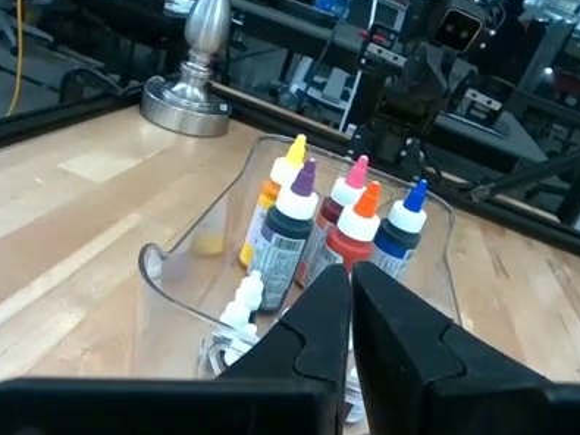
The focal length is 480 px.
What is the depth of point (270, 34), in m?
1.102
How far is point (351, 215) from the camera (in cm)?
33.9
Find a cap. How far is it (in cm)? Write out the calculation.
Pixel: (284, 175)
Edge pixels: (274, 181), (305, 146)
Span in the image = sqrt((305 - 274)^2 + (181 - 146)^2) = 47 px
True span: about 3.7 cm
Distance from the camera = focal length * true span / span in the image = 480 * 3.7 / 47 = 37.8 cm
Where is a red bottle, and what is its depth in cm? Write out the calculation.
Pixel: (348, 243)
Edge pixels: (333, 228), (372, 252)
Span in the image = sqrt((372 - 333)^2 + (252 - 228)^2) = 46 px
True span: about 3.3 cm
Distance from the camera = focal length * true span / span in the image = 480 * 3.3 / 46 = 34.4 cm
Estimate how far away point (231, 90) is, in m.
0.805
